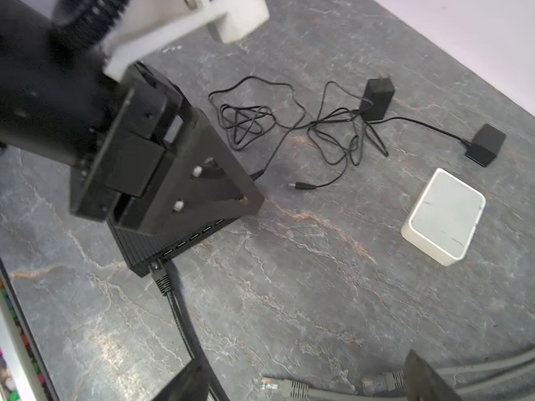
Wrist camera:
The sideways correction needed to align the end effector with the black switch at pixel (186, 243) is 124 mm left.
The plug at pixel (160, 277) is located 215 mm from the end effector's fingertips.
For the fingers to line up with the white box at pixel (444, 215), the hand should shift 169 mm right.
Ignoring sideways offset, the white box at pixel (444, 215) is ahead of the fingertips along the gripper's axis by 224 mm.
